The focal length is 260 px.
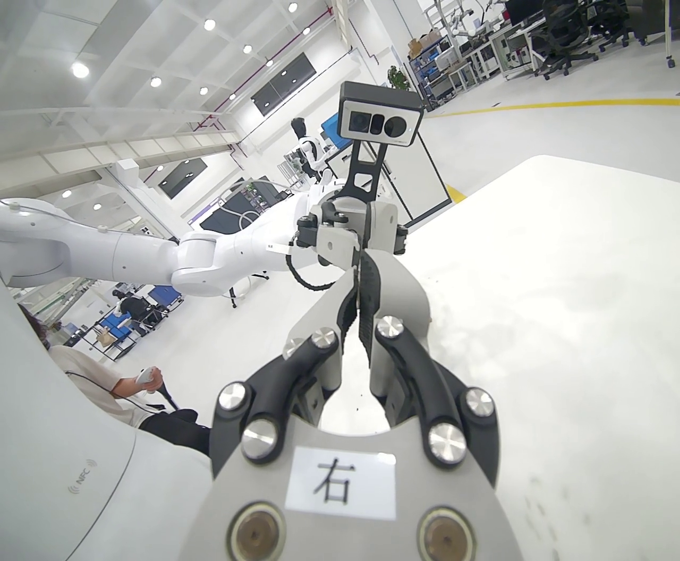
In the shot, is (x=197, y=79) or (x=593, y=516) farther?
(x=197, y=79)

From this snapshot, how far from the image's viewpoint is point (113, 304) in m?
5.497

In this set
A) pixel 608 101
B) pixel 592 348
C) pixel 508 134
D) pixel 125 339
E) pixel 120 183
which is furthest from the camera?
pixel 125 339

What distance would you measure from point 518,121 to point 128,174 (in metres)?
6.538

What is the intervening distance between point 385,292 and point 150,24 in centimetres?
543.0

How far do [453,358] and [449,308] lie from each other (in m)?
0.090

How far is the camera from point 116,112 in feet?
13.825

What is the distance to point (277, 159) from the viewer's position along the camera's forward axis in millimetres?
6627

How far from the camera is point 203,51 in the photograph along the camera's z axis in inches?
177.57

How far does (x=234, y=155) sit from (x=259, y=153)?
0.665 meters

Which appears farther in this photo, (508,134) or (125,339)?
(125,339)

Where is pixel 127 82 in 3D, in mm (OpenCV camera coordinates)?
(-3645, -3154, 3850)

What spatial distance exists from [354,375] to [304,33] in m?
8.262

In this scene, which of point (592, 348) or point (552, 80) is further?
point (552, 80)

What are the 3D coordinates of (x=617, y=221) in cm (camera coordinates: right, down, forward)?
(36.0, -6.3, 30.7)

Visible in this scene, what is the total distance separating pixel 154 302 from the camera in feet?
19.842

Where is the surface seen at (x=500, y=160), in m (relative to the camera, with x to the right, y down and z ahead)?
(1.497, -1.029, 2.347)

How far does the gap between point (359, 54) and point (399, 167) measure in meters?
6.236

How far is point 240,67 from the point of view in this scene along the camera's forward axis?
5.784 meters

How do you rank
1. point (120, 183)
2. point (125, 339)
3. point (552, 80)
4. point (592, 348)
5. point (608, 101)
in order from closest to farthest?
1. point (592, 348)
2. point (608, 101)
3. point (552, 80)
4. point (120, 183)
5. point (125, 339)

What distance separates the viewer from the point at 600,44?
2.979 m

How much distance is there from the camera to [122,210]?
593.6cm

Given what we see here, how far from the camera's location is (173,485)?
0.317 m
